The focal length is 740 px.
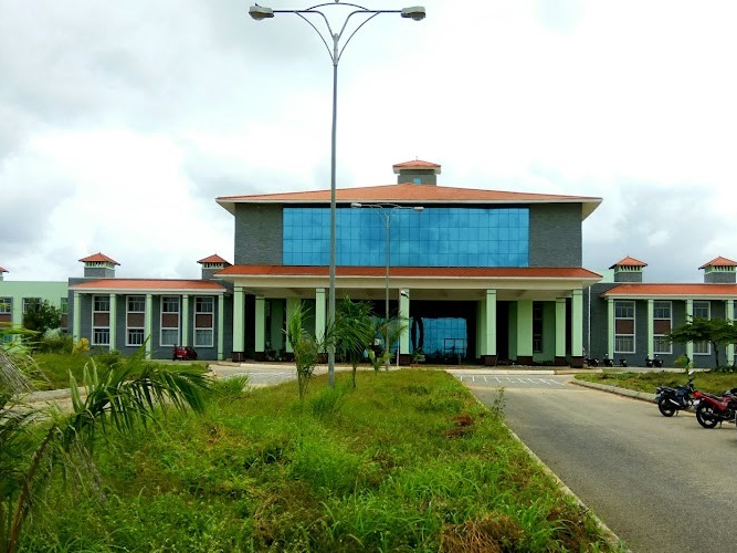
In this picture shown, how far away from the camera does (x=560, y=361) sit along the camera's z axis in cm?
5442

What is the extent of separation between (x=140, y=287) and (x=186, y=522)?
56101 mm

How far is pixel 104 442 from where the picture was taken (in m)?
5.57

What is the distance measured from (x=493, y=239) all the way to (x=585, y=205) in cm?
757

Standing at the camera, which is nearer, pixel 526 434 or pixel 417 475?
pixel 417 475

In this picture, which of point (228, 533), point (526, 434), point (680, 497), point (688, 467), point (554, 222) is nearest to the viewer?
point (228, 533)

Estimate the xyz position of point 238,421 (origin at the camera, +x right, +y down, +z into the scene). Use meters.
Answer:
(-1.84, 2.05, 10.42)

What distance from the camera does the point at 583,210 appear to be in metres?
57.1

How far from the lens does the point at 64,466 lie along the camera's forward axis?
4.64m

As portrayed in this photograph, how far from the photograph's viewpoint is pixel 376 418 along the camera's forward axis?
1251 cm

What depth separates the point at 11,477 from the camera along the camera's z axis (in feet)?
15.7

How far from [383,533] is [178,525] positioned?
1573mm

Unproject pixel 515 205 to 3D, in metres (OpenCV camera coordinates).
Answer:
(11.14, -5.40, 55.69)

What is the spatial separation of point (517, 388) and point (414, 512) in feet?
85.1

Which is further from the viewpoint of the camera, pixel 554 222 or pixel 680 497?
pixel 554 222

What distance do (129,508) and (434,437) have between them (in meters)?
5.46

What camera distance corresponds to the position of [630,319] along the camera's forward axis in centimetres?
5886

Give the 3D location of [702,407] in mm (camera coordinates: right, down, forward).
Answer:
(7494, 2940, 16435)

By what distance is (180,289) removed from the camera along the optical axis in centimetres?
5874

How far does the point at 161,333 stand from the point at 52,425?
57.5 meters

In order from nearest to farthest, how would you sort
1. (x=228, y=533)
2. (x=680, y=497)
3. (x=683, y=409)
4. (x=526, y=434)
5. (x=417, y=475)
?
(x=228, y=533)
(x=417, y=475)
(x=680, y=497)
(x=526, y=434)
(x=683, y=409)

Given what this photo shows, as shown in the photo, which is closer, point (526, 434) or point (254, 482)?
point (254, 482)

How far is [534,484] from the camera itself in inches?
282
